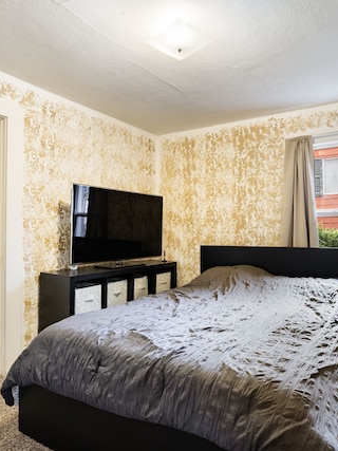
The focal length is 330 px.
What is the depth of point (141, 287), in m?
3.545
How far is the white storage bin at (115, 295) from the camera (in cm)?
325.3
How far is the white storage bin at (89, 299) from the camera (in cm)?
290.4
